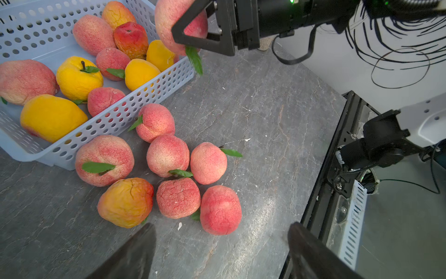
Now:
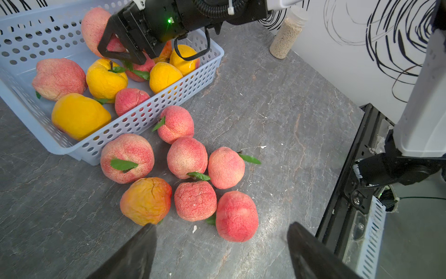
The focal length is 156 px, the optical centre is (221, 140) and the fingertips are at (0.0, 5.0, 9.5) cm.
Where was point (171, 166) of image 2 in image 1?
[150, 165]
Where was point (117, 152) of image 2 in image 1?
[91, 154]
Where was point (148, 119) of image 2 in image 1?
[126, 119]
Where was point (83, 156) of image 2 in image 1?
[55, 161]
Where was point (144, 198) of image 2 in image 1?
[123, 199]
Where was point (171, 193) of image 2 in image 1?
[153, 192]
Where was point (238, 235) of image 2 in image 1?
[221, 228]
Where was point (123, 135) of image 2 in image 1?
[98, 137]
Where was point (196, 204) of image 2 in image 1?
[178, 202]
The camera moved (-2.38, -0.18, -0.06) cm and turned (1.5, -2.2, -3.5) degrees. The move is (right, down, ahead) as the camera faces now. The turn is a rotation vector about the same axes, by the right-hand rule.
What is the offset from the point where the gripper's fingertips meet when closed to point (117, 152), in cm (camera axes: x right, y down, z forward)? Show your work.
Match in image 1: (91, 154)
Lens distortion: small
With the camera's turn undone = (91, 154) rotated by (-1.5, 2.2, 3.5) degrees = (100, 150)
Parallax in x = 100 − 117 = -17 px
Pixels from centre = 100 − 221 = -121 px
Depth = (focal length × move right − pixels from centre × move ahead) ÷ parallax = (156 × (-2.38) − (-121) × (-0.06)) ÷ (-17) = (-371.28 − 7.26) ÷ (-17) = -378.54 ÷ (-17) = 22.3 cm
Right of the camera ≈ -14.9 cm
Down from the camera ≈ 1.5 cm
From the fingertips = (right, down, depth) − fingertips = (-14.9, 1.5, 22.3) − (0.0, 5.0, 9.5) = (-14.9, -3.5, 12.8) cm
Between the fingers? no
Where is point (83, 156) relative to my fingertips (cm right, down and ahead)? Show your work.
Match in image 1: (55, 161)
Lens distortion: small
With the camera's turn undone = (55, 161) rotated by (-1.5, 2.2, 3.5) degrees = (66, 155)
Parallax in x = 66 − 83 = -17 px
Pixels from centre = 66 − 221 = -155 px
Depth = (focal length × move right − pixels from centre × move ahead) ÷ parallax = (156 × (-2.38) − (-155) × (-0.06)) ÷ (-17) = (-371.28 − 9.3) ÷ (-17) = -380.58 ÷ (-17) = 22.4 cm
Right of the camera ≈ -19.9 cm
Down from the camera ≈ 2.1 cm
From the fingertips = (right, down, depth) − fingertips = (-19.9, 2.1, 22.4) − (0.0, 5.0, 9.5) = (-19.9, -2.9, 12.9) cm
Between the fingers? no
